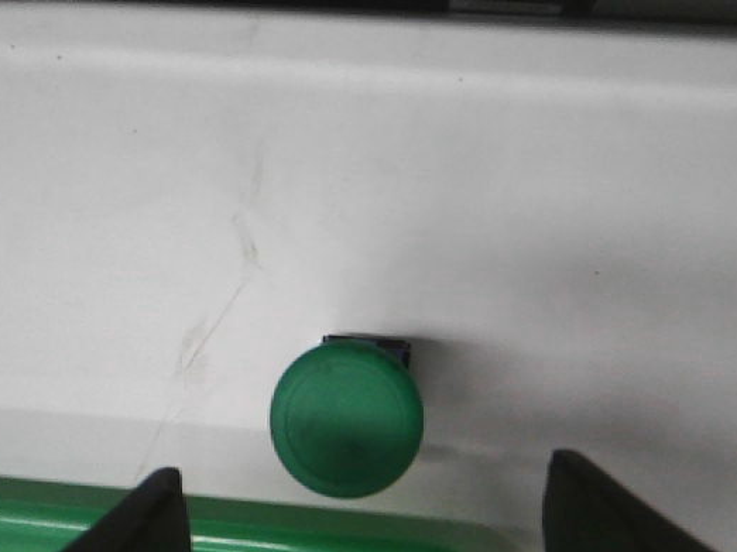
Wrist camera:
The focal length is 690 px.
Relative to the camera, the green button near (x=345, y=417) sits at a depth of 0.171 meters.
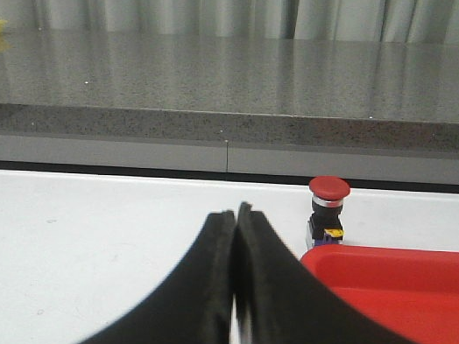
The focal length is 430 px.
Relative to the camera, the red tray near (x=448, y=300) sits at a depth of 0.377 meters.
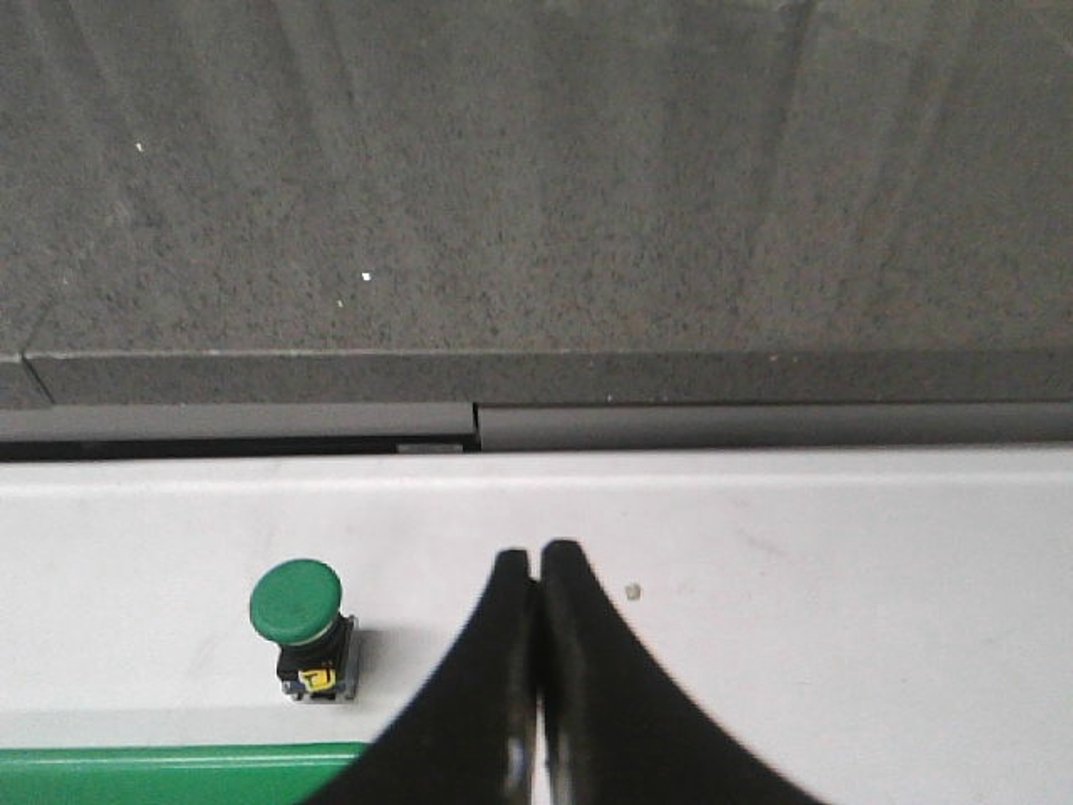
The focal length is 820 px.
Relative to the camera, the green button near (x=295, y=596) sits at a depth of 0.352 meters.
